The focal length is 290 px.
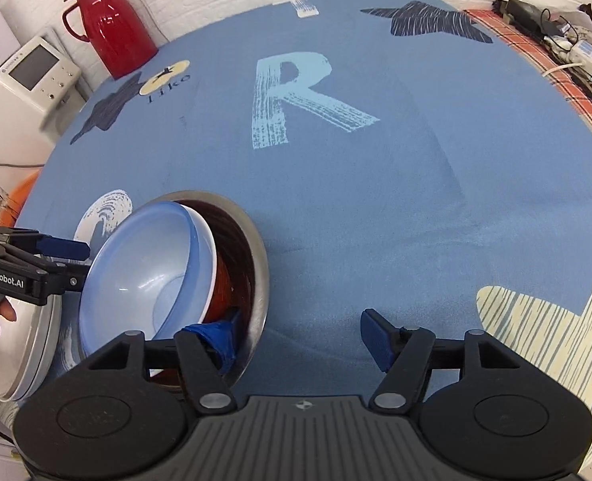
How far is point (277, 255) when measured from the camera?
0.665ft

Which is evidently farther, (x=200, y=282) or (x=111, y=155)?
(x=111, y=155)

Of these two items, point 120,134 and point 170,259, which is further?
point 120,134

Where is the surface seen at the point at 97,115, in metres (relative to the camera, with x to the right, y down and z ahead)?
(-0.410, -0.256, 0.474)

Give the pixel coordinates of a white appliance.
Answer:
(29,81)

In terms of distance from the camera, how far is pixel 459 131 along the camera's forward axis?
0.712ft

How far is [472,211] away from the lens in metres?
0.18

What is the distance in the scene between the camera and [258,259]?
13.0 cm

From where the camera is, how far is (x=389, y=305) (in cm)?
16.7

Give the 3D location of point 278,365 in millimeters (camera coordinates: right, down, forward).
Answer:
(-11, 74, 166)

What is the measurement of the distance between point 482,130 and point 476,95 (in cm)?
5.9

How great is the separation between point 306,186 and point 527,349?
0.19 metres

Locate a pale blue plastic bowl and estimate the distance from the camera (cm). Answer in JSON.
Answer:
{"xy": [145, 269], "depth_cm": 16.5}

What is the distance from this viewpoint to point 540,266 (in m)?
0.15

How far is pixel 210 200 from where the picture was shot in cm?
15.8

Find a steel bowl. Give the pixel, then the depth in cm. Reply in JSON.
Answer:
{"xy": [257, 260], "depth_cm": 13.0}

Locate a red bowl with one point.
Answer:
(225, 284)

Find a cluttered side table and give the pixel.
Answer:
(576, 53)

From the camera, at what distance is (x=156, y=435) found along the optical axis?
0.140 ft

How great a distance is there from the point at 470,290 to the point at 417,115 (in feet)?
0.54

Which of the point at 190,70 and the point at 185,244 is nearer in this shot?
the point at 185,244

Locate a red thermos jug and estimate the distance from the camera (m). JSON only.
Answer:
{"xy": [113, 29], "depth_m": 0.472}

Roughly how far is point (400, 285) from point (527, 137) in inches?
7.47
